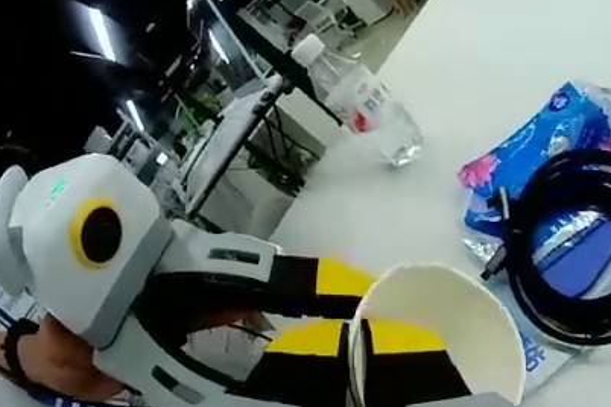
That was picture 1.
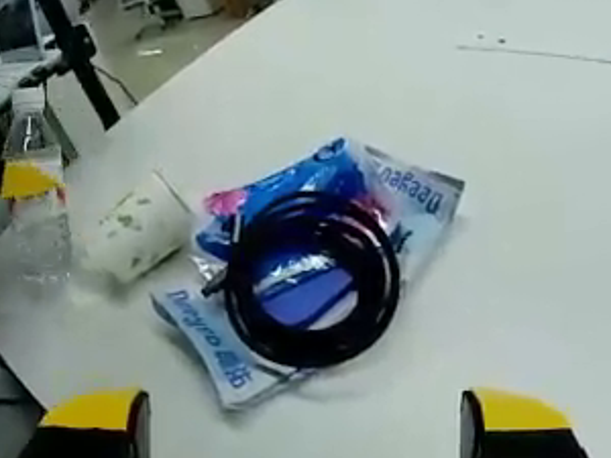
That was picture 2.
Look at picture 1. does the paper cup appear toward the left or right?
Right.
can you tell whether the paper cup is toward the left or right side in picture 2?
Left.
